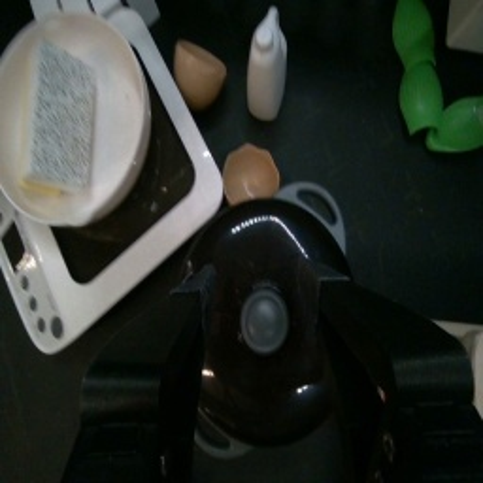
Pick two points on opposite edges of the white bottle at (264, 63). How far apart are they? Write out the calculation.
True size ~ 2.9 cm
Edge pixels: (248, 63), (285, 63)
Apparent size = 285 - 248 = 37 px
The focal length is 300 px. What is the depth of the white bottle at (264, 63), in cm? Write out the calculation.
Depth = focal length * true size / apparent size = 300 * 2.9 / 37 = 23.5 cm
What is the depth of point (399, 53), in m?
0.28
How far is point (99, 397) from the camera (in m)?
0.07
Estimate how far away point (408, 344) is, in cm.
7.6
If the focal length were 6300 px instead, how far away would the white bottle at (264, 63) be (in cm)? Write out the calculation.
Depth = focal length * true size / apparent size = 6300 * 2.9 / 37 = 493.8 cm
